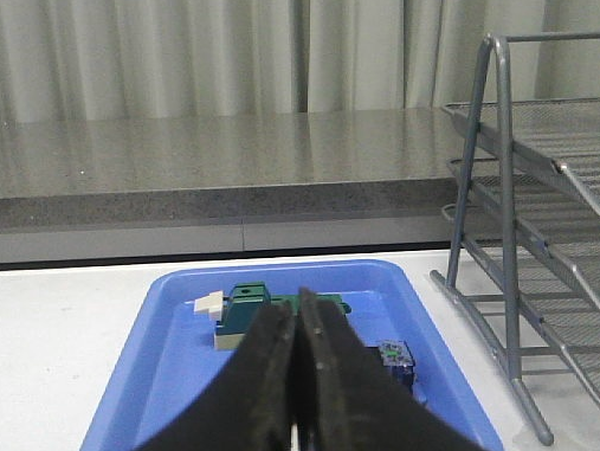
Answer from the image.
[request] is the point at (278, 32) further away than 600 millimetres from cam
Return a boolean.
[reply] true
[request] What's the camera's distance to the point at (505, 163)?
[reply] 42.7 centimetres
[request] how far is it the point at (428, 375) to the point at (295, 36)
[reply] 99.6 centimetres
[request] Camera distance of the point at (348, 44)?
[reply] 130.2 centimetres
